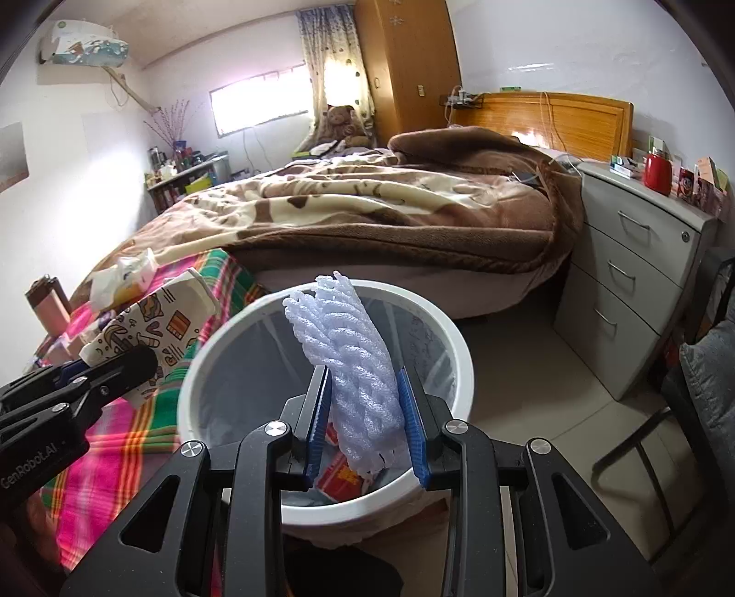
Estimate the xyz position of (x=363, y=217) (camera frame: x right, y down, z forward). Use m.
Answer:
(0.007, -0.202, 0.633)

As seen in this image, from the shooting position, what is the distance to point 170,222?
1.001 m

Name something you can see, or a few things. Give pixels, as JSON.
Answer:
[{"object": "white foam net sleeve", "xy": [356, 368]}]

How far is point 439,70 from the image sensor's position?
4.780ft

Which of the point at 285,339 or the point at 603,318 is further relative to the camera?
the point at 603,318

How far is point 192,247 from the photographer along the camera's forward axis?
63.3 cm

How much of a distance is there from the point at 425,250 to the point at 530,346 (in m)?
0.570

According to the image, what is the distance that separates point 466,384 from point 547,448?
119 mm

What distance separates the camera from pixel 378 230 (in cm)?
53.7

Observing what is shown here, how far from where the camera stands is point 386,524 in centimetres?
15.2

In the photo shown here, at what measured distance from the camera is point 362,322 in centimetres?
13.9

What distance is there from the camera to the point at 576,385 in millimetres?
649

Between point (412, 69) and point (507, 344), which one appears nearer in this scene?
point (507, 344)

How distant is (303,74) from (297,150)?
32.22 inches

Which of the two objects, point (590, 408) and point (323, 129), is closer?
point (590, 408)

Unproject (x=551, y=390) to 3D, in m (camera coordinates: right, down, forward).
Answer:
(0.559, 0.248, 0.664)

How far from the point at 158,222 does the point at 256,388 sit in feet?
3.889

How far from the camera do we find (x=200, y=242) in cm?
64.1
